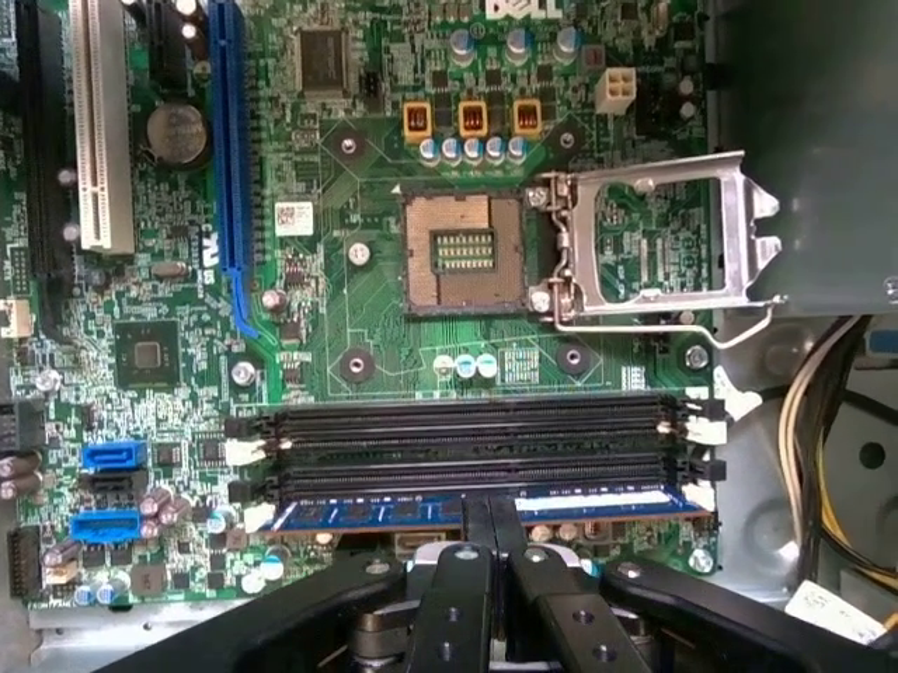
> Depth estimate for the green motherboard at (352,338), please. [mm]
190mm
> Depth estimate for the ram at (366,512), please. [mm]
178mm
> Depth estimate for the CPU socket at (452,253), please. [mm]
190mm
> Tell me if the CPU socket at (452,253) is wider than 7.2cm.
no
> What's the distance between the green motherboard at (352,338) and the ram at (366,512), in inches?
2.3in
